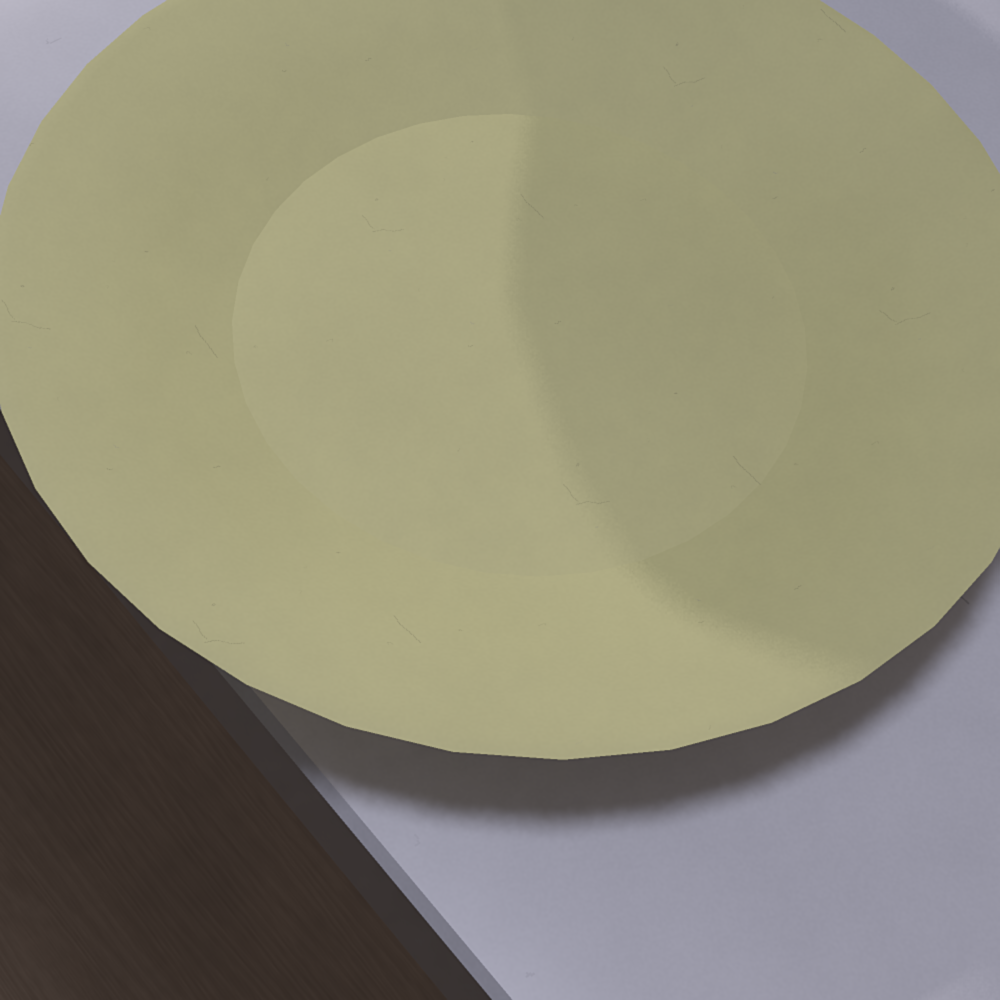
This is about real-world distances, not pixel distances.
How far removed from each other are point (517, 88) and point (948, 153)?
9.0cm

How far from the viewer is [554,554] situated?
300 mm

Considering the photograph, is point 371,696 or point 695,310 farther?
point 695,310

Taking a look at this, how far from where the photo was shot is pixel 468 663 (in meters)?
0.276

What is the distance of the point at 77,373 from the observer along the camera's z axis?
0.975 feet

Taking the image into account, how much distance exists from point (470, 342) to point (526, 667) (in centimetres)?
7.5

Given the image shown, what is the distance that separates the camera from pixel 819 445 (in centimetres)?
31.3

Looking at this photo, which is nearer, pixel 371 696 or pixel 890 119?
pixel 371 696

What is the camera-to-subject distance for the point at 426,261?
1.091 feet

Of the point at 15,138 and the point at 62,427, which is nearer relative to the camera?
the point at 62,427

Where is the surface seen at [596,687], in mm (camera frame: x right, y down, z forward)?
(16, 30, 273)

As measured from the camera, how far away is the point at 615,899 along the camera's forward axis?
0.271m

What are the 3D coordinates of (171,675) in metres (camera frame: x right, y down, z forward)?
(-0.215, 0.115, 1.097)

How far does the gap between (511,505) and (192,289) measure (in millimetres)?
75

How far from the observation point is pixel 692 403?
1.047 feet

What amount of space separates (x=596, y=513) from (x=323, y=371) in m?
0.059

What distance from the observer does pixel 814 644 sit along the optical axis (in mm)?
277
